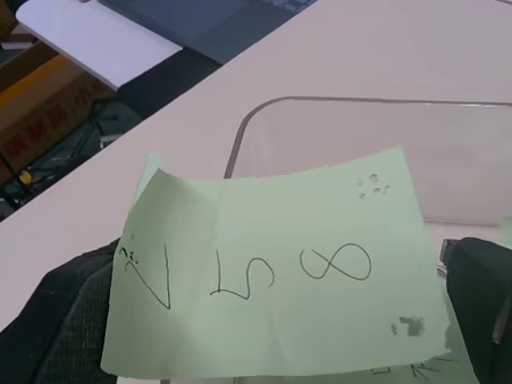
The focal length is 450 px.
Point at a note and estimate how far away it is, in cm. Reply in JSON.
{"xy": [299, 273], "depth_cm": 9.5}
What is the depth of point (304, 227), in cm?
10.3
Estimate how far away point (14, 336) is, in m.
0.063
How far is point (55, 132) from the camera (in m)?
1.154
